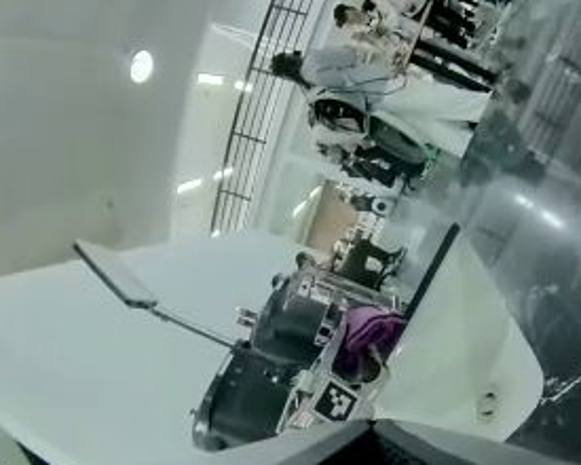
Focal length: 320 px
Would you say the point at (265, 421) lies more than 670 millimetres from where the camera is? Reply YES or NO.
YES
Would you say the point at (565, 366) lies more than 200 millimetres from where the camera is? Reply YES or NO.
NO
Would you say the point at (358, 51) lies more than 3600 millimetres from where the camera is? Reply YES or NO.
NO
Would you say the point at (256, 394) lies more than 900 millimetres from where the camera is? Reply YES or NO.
YES
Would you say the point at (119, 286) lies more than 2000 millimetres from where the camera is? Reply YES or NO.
NO
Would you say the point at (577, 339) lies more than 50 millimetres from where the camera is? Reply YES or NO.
YES
